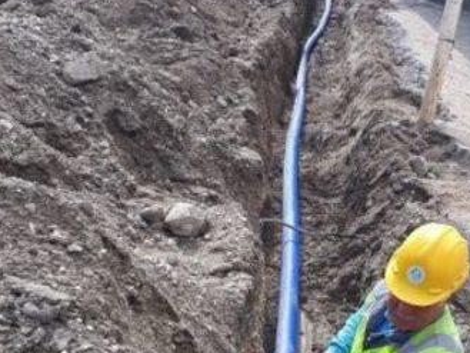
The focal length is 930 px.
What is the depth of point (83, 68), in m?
6.238
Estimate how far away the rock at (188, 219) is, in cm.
560.9
